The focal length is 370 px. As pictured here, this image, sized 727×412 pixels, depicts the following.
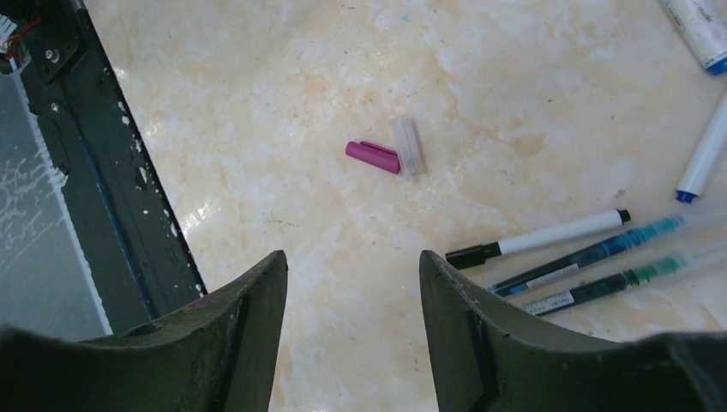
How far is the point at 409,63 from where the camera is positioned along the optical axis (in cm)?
25.9

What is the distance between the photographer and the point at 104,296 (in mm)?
361

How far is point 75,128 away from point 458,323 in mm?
448

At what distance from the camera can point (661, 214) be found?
0.204 metres

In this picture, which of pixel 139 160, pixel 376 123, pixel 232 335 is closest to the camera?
pixel 232 335

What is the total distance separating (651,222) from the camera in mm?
205

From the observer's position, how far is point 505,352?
6.4 cm

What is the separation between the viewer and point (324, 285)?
28.0cm

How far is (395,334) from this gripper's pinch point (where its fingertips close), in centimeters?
13.2

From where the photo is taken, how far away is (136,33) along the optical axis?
0.361 meters

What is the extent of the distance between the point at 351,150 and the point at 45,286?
14.96 inches

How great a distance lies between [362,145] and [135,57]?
0.874ft

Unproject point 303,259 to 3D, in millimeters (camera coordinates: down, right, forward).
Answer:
(39, -46, 287)

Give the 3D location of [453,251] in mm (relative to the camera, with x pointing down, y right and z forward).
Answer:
(29, 60, 246)

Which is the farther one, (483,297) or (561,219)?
(561,219)

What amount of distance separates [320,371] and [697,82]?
0.299 metres

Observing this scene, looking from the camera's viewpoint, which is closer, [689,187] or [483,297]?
[483,297]

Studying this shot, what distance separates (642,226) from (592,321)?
2.41 inches

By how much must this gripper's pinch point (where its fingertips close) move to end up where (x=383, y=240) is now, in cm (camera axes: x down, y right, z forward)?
(0.2, 1.8, 11.5)

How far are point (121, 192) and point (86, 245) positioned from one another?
0.230 feet

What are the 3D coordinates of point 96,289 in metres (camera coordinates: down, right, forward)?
(0.081, -0.266, 0.365)

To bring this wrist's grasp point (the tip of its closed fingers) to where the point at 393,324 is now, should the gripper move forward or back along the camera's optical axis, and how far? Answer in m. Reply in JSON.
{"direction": "forward", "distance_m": 0.111}

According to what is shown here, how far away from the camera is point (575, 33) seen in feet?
0.727

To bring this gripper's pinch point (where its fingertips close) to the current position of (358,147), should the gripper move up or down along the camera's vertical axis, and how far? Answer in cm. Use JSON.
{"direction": "up", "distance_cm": 6.4}

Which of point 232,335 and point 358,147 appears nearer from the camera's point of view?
point 232,335

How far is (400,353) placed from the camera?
257mm

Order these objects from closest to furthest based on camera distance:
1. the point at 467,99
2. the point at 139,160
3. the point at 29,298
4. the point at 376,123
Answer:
the point at 467,99, the point at 376,123, the point at 139,160, the point at 29,298
